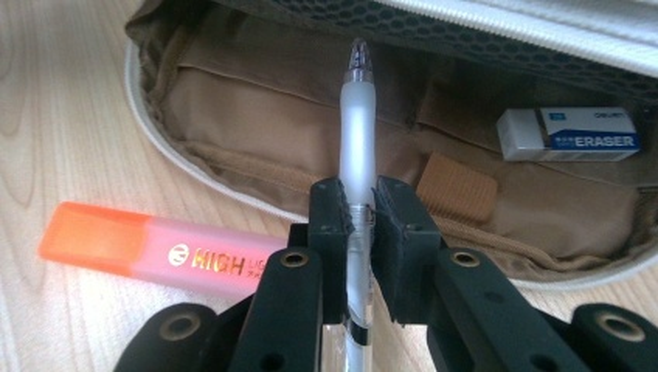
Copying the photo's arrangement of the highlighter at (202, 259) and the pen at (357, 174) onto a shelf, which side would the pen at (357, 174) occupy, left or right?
Right
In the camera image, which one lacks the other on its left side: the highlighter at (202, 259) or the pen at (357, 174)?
The highlighter
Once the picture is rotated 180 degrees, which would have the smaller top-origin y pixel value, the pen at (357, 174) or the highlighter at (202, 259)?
The highlighter
